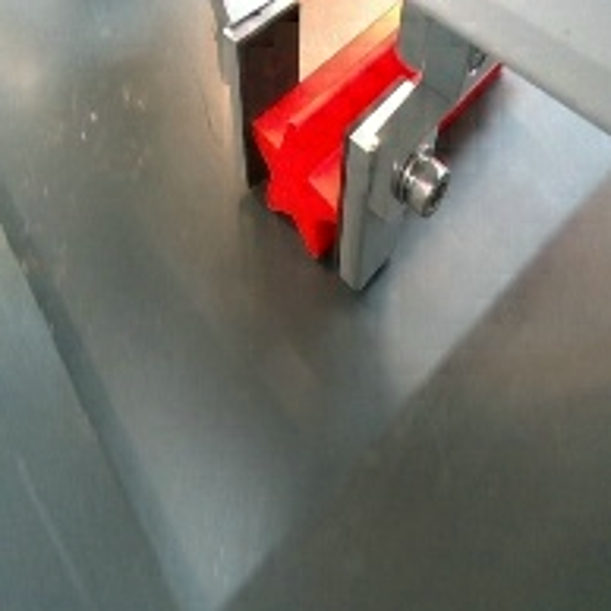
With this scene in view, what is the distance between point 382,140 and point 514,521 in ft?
0.212

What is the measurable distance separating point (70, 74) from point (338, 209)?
12.2cm

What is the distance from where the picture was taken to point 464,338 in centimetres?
13.6

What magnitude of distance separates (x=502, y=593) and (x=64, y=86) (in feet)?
0.611

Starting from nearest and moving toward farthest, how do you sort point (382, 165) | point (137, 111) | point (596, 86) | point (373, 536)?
point (596, 86) < point (373, 536) < point (382, 165) < point (137, 111)

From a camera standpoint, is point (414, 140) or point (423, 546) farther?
point (414, 140)

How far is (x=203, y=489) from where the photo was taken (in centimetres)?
12.0

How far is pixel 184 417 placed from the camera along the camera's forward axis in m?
0.128

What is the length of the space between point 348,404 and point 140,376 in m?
0.056

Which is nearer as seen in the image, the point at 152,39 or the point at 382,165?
the point at 382,165

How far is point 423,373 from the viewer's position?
0.440 ft

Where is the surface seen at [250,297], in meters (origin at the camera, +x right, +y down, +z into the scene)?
(-0.016, -0.002, 0.143)

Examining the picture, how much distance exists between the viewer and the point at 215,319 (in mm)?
140

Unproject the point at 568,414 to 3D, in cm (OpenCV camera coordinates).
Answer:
(4.6, 1.4, 8.8)

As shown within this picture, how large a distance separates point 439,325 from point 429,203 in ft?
0.113

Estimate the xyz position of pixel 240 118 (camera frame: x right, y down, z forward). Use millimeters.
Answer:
(-19, -41, 142)

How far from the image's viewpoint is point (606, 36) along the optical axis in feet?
0.201

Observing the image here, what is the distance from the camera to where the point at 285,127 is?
0.139m

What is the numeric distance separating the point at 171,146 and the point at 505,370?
12.0cm

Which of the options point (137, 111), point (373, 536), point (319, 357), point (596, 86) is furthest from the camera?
point (137, 111)

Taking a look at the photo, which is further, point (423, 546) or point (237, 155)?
point (237, 155)

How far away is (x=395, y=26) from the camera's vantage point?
15.5cm

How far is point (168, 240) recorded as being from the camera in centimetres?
15.1
